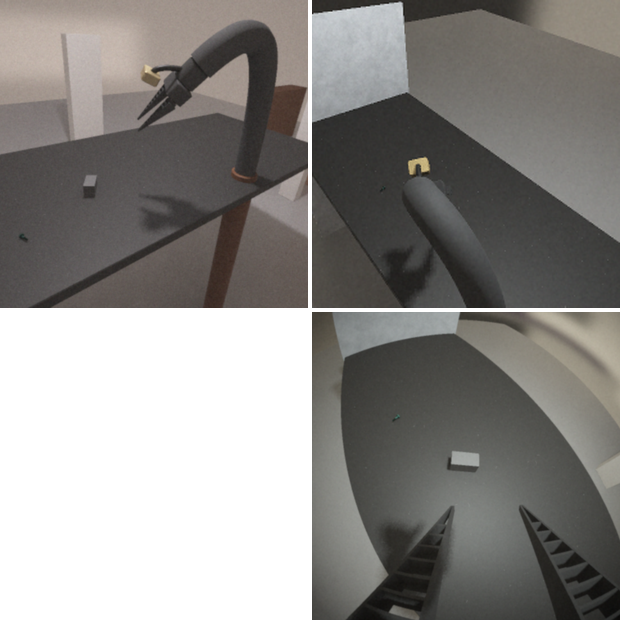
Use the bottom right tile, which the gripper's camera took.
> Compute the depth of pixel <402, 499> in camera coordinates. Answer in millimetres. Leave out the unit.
322
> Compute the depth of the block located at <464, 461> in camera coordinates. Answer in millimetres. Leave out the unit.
344
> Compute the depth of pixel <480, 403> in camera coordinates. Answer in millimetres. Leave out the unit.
483
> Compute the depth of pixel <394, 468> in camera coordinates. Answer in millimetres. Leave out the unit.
348
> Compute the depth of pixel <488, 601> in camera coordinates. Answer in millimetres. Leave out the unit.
256
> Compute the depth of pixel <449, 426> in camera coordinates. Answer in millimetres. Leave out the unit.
424
